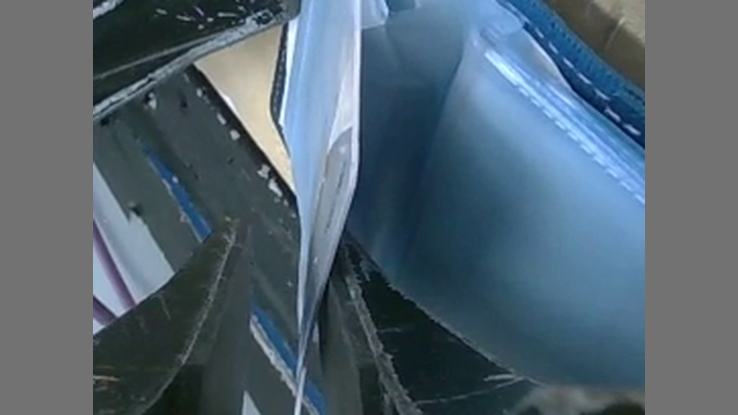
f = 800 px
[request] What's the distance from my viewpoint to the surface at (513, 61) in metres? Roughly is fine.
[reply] 0.13 metres
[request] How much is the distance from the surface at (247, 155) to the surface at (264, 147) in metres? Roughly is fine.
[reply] 0.01 metres
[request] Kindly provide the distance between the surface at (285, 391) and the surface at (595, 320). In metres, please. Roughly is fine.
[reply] 0.17 metres
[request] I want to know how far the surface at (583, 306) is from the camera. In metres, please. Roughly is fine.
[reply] 0.14 metres
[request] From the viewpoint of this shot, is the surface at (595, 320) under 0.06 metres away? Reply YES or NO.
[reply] NO
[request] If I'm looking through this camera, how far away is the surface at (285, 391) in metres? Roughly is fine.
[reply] 0.28 metres
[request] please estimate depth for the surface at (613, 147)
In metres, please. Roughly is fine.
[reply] 0.12 metres
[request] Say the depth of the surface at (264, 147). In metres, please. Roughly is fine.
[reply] 0.24 metres
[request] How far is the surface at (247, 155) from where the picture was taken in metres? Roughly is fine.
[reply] 0.25 metres
